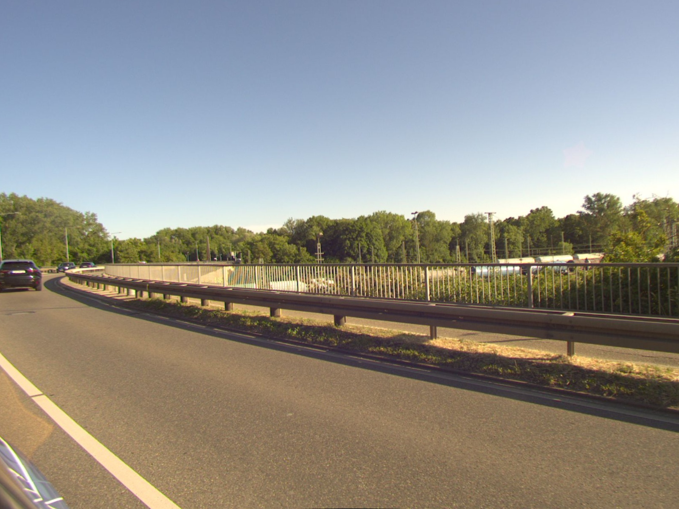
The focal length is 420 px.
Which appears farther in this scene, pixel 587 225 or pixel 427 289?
pixel 587 225

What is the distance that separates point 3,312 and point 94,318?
4546 millimetres

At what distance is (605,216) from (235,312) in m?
10.1

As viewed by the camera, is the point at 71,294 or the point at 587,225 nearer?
the point at 587,225

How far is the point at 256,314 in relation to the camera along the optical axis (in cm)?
945

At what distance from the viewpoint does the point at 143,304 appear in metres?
13.4

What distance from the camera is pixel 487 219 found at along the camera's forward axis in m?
66.5

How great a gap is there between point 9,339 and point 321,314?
598 centimetres

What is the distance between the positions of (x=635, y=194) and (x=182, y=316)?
12912mm

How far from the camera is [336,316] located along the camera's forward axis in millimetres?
9267

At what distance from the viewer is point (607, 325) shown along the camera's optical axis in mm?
4635

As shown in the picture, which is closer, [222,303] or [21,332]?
[21,332]

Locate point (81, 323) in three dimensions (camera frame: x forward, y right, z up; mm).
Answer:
(10370, -6146, -1607)

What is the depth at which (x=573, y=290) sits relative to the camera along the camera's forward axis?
8.27m

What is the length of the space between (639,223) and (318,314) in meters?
10.1

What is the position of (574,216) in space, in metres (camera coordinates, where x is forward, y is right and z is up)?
(12.51, 7.11, 1.13)

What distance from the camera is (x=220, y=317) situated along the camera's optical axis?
970 centimetres

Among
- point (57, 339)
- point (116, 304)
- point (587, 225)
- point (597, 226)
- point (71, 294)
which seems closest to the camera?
point (57, 339)

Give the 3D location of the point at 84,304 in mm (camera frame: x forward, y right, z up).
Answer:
(15220, -8942, -1714)

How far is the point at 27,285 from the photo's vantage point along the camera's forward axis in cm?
2119

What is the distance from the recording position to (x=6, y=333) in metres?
9.06

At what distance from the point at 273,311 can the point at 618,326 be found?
21.2ft

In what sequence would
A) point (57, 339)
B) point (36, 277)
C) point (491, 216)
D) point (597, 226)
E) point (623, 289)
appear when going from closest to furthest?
point (623, 289)
point (57, 339)
point (597, 226)
point (36, 277)
point (491, 216)
